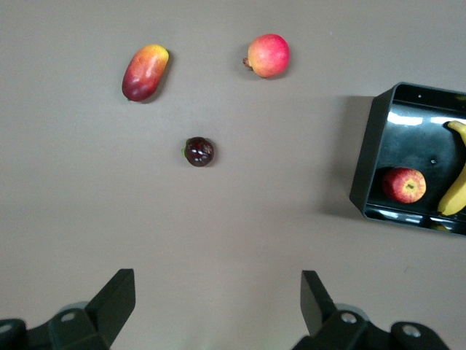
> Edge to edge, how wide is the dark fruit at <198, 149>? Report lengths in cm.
5.9 centimetres.
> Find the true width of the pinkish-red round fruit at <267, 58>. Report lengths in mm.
78 millimetres.
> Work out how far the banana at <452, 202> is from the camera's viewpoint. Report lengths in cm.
55.6 centimetres.
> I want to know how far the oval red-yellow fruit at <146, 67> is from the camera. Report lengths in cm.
53.4 centimetres.
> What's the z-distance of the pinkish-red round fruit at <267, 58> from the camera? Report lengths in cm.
50.4 centimetres.
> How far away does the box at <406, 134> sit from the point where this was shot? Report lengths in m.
0.576 metres.
